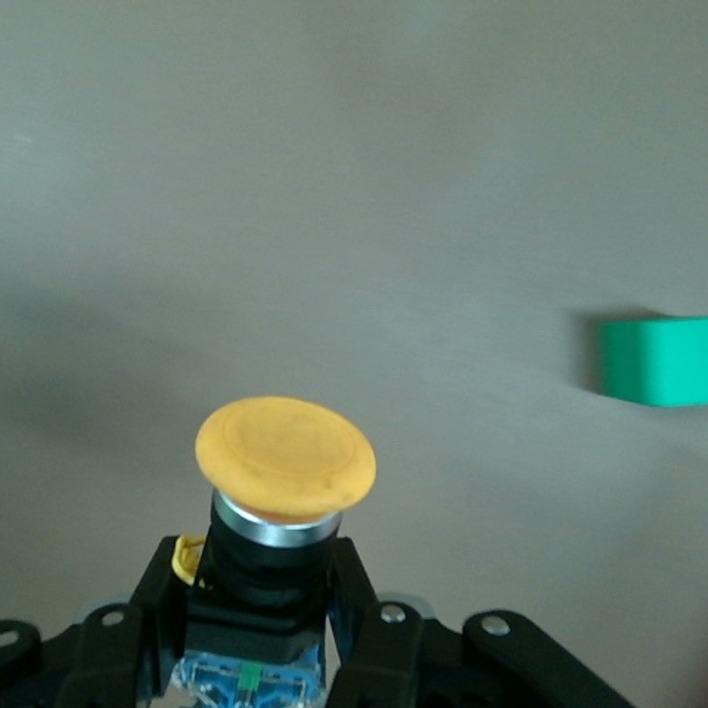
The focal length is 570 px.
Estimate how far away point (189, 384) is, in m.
0.359
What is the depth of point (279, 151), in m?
0.349
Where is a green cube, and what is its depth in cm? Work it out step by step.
Pixel: (674, 360)
Endpoints: (671, 319), (673, 406)
Size in pixels = √((673 - 671)² + (406 - 319)²) = 87 px
Actual size ≈ 4.9 cm
Distance = focal length × actual size / size in pixels = 570 × 4.9 / 87 = 32.1 cm
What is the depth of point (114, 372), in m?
0.356
